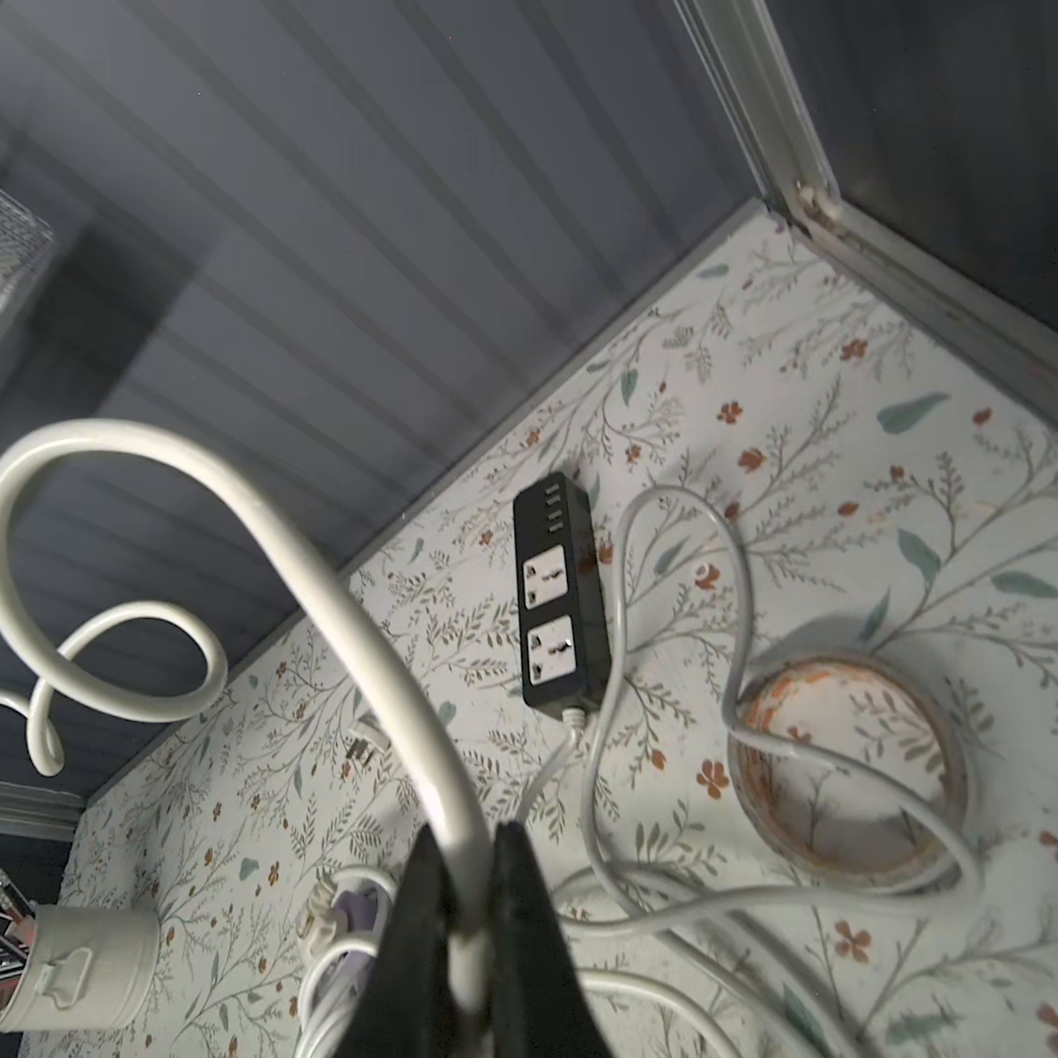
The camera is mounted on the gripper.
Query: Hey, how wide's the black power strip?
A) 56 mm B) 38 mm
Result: A)
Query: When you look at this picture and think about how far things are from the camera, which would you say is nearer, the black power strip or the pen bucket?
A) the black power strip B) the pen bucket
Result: A)
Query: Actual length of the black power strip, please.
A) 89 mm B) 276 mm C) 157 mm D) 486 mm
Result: C)
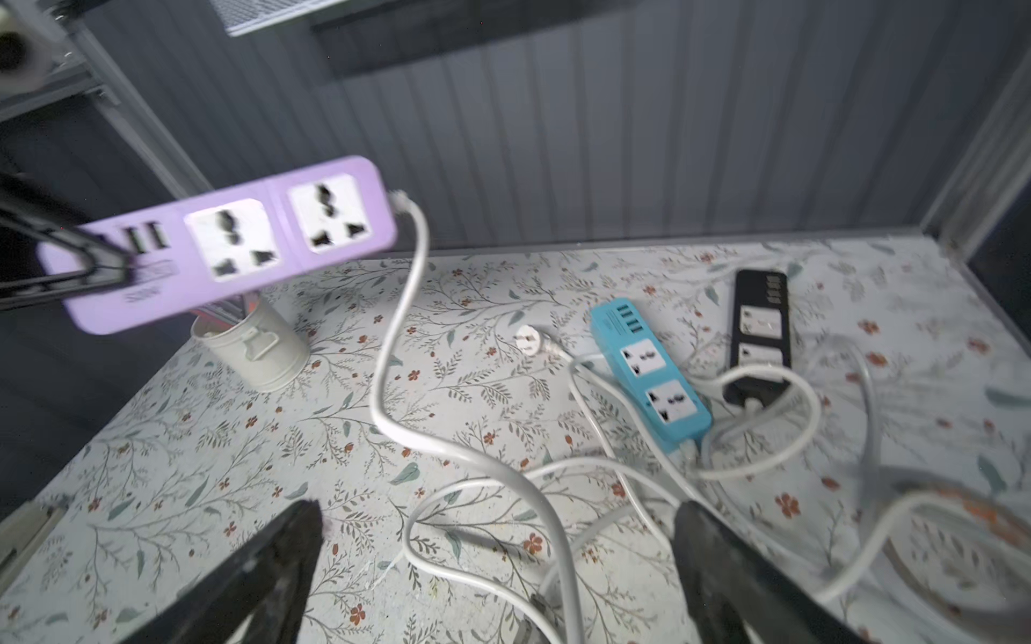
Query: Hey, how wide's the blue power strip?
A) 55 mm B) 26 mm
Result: A)
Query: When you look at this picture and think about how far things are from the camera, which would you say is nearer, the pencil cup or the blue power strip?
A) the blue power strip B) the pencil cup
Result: A)
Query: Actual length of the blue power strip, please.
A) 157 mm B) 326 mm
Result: A)
